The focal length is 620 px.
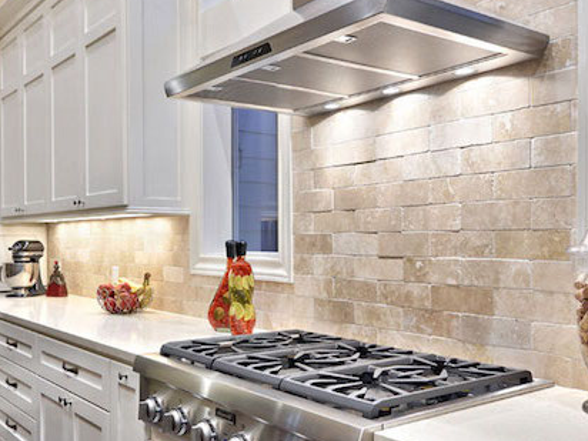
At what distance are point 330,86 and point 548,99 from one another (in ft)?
2.05

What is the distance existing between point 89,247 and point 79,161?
3.02 feet

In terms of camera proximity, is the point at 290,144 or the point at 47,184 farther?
the point at 47,184

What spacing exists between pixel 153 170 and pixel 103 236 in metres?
1.05

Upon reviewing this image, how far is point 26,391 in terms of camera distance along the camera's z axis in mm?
2631

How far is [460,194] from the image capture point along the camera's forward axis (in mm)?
1792

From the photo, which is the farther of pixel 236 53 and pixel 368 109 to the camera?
pixel 368 109

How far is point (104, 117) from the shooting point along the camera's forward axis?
2827 millimetres

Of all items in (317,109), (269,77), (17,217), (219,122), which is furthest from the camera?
(17,217)

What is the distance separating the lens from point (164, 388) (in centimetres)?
178

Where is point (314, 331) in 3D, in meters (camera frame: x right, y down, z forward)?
(0.07, 0.41, 2.24)

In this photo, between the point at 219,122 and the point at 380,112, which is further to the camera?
the point at 219,122

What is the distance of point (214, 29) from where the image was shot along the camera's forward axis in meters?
2.73

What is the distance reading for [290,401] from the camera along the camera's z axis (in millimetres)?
1328

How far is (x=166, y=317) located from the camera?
2.84 m

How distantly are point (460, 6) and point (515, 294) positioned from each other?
0.74m

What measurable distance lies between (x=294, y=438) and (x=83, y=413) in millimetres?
1157

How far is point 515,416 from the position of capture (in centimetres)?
127

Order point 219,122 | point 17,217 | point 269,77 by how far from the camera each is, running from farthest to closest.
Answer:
point 17,217 > point 219,122 > point 269,77

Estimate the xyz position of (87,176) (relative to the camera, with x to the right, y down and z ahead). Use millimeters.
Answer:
(-1008, -216, 2953)

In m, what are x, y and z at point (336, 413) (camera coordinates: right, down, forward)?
(0.08, 0.39, 1.24)

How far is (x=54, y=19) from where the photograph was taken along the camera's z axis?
3.32 metres

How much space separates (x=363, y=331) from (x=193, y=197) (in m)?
1.14
